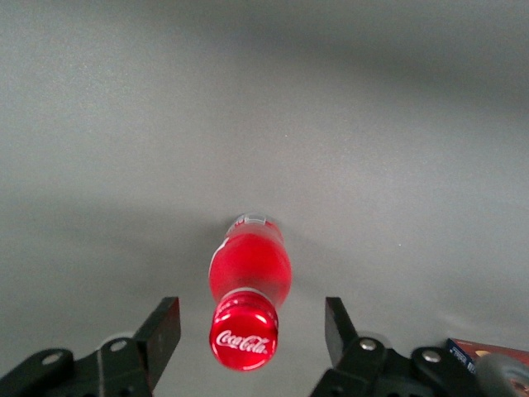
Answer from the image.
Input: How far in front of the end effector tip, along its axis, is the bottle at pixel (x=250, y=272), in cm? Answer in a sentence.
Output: The along-axis distance from the fingertips to the bottle at pixel (x=250, y=272) works out to 0.9 cm.
